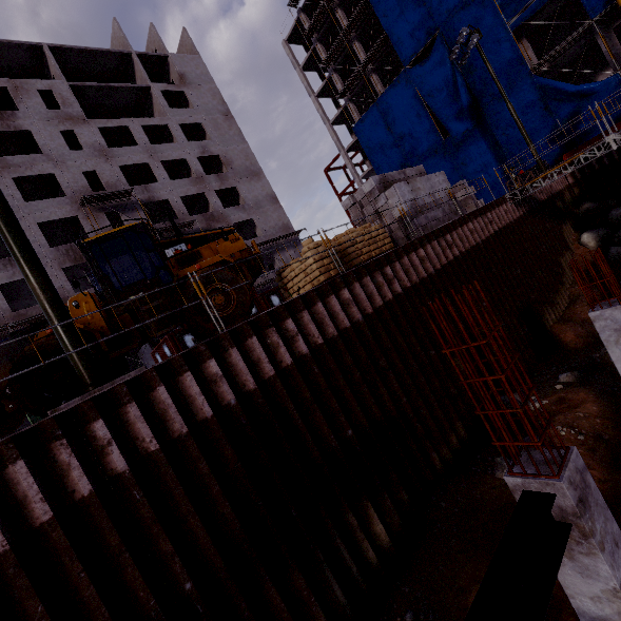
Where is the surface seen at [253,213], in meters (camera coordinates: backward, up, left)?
(-38.02, 10.83, 6.41)

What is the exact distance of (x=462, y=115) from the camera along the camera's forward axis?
3129 centimetres

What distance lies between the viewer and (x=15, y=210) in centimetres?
2563

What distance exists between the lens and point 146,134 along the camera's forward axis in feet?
118

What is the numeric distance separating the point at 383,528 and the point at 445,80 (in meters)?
36.8

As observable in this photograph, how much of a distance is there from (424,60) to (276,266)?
79.7ft

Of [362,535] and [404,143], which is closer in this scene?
[362,535]

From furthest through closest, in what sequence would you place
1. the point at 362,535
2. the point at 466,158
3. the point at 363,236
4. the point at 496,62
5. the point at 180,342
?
the point at 466,158 > the point at 496,62 > the point at 180,342 > the point at 363,236 > the point at 362,535

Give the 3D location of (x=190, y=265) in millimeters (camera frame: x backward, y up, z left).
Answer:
(-10025, 1338, 3582)

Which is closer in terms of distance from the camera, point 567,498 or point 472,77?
point 567,498

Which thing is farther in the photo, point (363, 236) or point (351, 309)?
point (363, 236)

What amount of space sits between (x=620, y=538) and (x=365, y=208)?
40.9ft

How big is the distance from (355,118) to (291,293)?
122 feet

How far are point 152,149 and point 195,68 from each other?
13897 mm

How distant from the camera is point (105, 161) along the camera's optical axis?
30605 millimetres

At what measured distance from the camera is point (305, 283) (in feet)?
34.9

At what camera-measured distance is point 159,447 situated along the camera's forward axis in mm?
5411

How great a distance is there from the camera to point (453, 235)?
42.0ft

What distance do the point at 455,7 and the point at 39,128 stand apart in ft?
119

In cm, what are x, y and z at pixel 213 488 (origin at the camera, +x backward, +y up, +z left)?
(-566, -304, 166)

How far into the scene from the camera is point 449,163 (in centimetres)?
3397

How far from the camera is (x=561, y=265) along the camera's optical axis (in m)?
18.1

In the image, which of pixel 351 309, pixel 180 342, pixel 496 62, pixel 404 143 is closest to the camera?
pixel 351 309
